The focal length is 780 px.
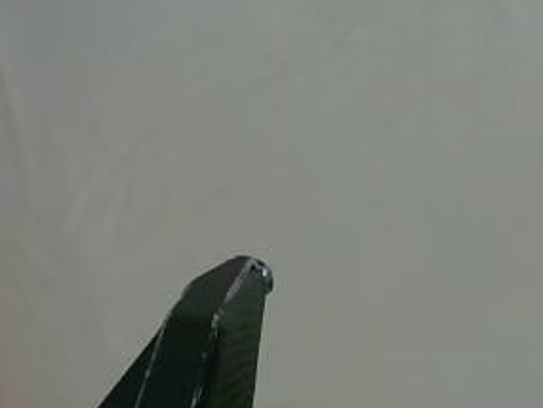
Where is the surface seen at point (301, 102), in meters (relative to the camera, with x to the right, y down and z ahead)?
(0.015, -0.051, 0.385)

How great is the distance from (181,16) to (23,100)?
0.10 meters

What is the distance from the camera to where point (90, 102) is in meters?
0.43

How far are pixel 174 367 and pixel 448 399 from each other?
0.25 metres

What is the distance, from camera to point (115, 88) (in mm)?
426

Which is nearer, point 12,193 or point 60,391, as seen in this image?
point 60,391

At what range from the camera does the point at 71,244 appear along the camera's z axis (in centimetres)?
38.9

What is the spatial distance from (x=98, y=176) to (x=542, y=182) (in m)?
0.22

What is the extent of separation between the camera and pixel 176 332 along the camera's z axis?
3.40 inches

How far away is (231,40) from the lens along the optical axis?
0.42 meters

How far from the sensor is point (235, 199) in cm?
37.2

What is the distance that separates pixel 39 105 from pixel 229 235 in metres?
0.15

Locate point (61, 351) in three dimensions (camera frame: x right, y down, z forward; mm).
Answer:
(-94, 66, 363)

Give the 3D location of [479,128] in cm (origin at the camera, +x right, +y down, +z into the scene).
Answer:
(9.6, -3.6, 35.0)

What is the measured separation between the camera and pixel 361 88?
0.38 meters

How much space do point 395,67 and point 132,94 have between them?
0.14m

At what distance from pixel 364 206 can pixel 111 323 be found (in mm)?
127

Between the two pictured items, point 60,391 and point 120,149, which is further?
point 120,149

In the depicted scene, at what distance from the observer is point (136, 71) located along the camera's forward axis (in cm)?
42.7

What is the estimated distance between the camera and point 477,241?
12.89 inches
